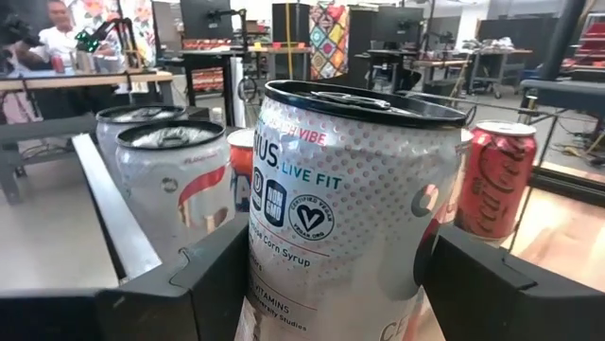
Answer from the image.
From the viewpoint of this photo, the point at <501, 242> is 34 centimeters away.
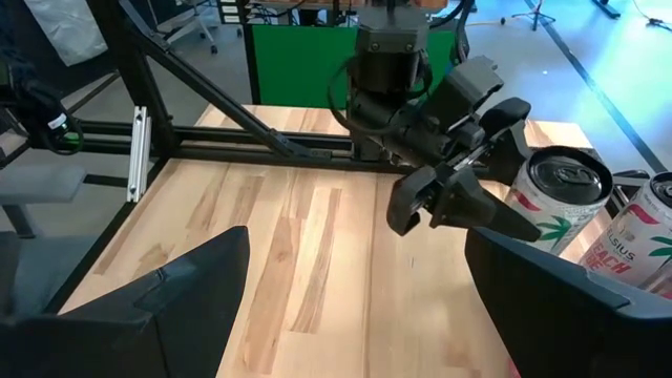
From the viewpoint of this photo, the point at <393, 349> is 38 centimeters away.
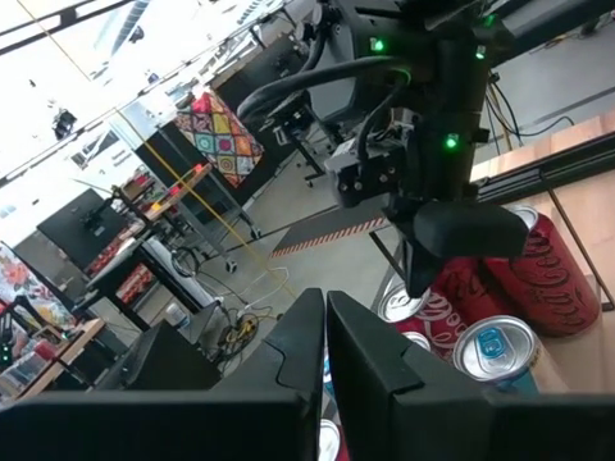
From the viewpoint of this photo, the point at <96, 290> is 300 centimeters away.
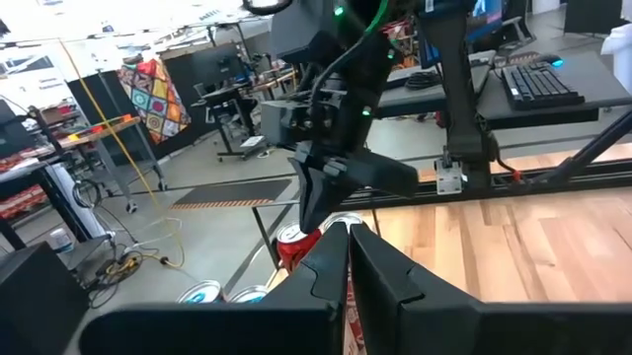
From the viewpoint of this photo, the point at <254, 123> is 484 centimeters away.
